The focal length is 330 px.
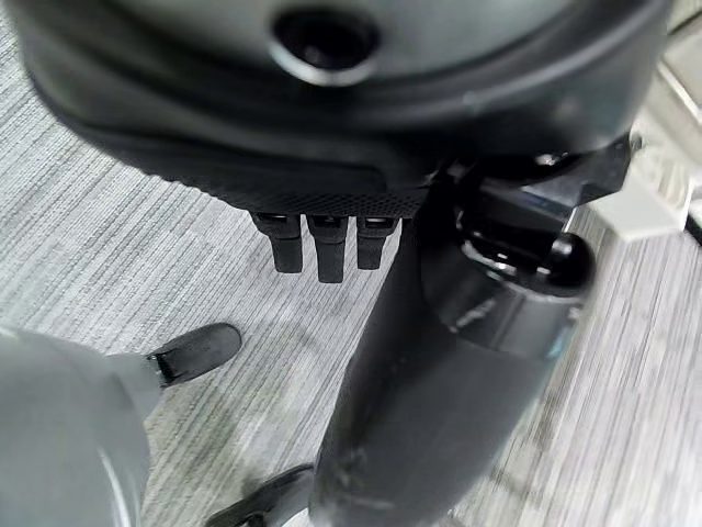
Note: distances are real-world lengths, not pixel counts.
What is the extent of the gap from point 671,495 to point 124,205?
1499 millimetres

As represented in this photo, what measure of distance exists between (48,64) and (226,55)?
2.7 centimetres

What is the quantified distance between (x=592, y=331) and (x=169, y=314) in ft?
3.14

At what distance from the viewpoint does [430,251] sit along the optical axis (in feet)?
0.20

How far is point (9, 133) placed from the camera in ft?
1.65

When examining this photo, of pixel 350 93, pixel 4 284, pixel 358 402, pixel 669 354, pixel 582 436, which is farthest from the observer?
pixel 669 354

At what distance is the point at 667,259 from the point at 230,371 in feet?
4.04

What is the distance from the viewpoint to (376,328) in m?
0.07

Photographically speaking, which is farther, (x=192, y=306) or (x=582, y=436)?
(x=582, y=436)

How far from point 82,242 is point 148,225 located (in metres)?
0.09

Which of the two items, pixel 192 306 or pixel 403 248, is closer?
pixel 403 248

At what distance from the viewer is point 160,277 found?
0.55 m

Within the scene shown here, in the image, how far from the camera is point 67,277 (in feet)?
1.67

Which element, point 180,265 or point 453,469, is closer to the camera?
point 453,469

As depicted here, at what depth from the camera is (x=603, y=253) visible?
0.91 m

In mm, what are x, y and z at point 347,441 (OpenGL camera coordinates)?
(-5, -38, -77)

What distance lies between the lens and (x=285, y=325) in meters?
0.61

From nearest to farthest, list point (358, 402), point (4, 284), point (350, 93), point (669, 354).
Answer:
point (350, 93)
point (358, 402)
point (4, 284)
point (669, 354)

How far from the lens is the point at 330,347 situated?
63.5 centimetres

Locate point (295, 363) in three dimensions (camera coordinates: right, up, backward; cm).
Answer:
(-13.1, -16.0, -60.9)

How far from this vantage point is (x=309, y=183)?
66 millimetres

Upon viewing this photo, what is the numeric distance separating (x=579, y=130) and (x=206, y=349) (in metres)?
0.57

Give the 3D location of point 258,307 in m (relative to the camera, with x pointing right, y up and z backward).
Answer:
(-0.195, -0.057, -0.597)
